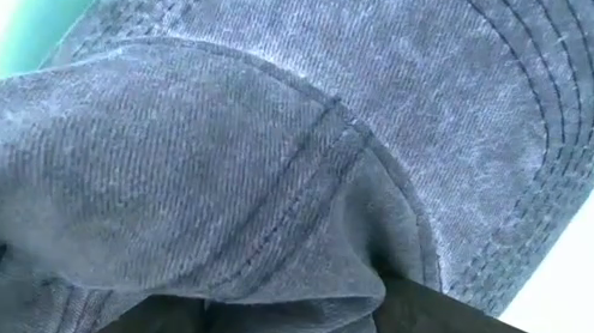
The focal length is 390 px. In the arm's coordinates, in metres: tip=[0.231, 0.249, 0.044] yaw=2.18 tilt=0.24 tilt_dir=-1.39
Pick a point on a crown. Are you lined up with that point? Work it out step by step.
Crown: pixel (279, 292)
Where the gripper would land: (282, 281)
Error right in the image ≈ 0.002 m
Error up in the image ≈ 0.007 m (as if seen from straight overhead; perspective puts the point's pixel below the landing spot)
Image right, in the arm's axes = (cos(yaw), sin(yaw)) = (cos(2.18), sin(2.18)) = (-0.572, 0.820)
Image up, in the arm's axes = (-sin(yaw), cos(yaw)) = (-0.820, -0.572)
Move = error right × image right + error up × image up = 0.002 × (-0.572, 0.820) + 0.007 × (-0.820, -0.572) = (-0.007, -0.002) m
Target = tip + move = (0.231, 0.249) + (-0.007, -0.002) = (0.224, 0.247) m
Length of the move = √((-0.007)² + (-0.002)²) = 0.007 m
Lined up (within 0.02 m)? 0.007 < 0.02, so yes
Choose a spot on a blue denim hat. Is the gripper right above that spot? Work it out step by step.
Blue denim hat: pixel (219, 174)
Where the gripper would land: (282, 281)
Error right in the image ≈ -0.010 m
Error up in the image ≈ 0.034 m
Image right, in the arm's axes = (cos(yaw), sin(yaw)) = (cos(2.18), sin(2.18)) = (-0.572, 0.820)
Image up, in the arm's axes = (-sin(yaw), cos(yaw)) = (-0.820, -0.572)
Move = error right × image right + error up × image up = -0.010 × (-0.572, 0.820) + 0.034 × (-0.820, -0.572) = (-0.022, -0.028) m
Target = tip + move = (0.231, 0.249) + (-0.022, -0.028) = (0.209, 0.221) m
Length of the move = √((-0.022)² + (-0.028)²) = 0.036 m
Lined up (within 0.02 m)? 0.036 ≥ 0.02, so no
